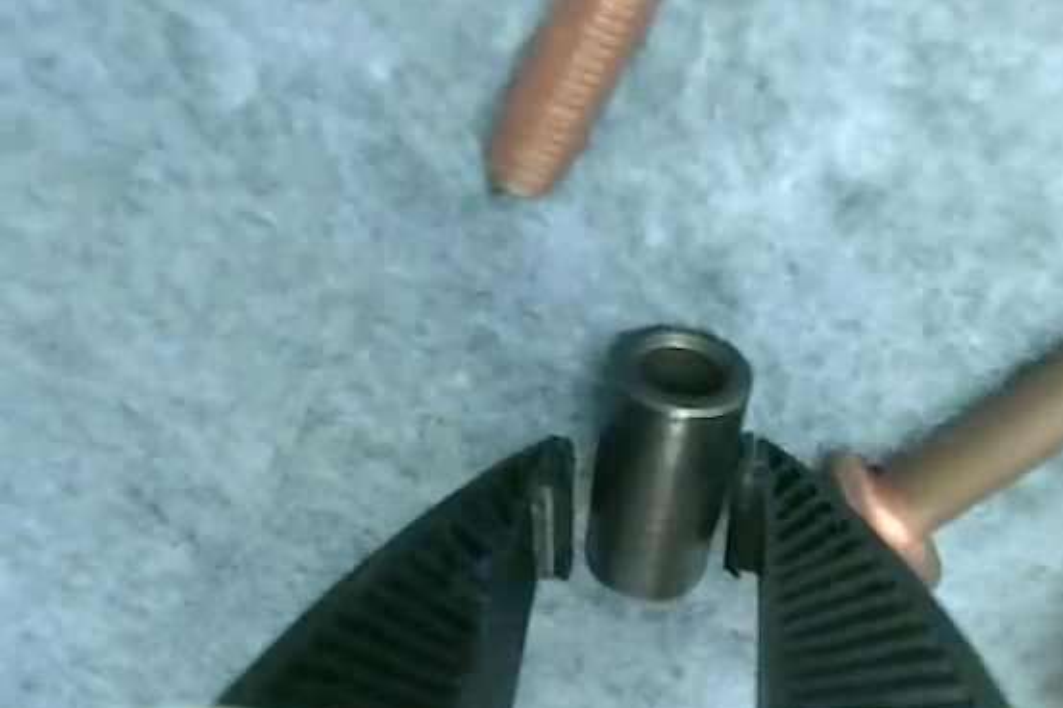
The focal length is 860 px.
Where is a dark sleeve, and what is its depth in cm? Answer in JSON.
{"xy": [664, 458], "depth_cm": 9.9}
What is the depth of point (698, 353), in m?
0.107
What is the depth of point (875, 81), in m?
0.092
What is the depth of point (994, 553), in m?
0.126
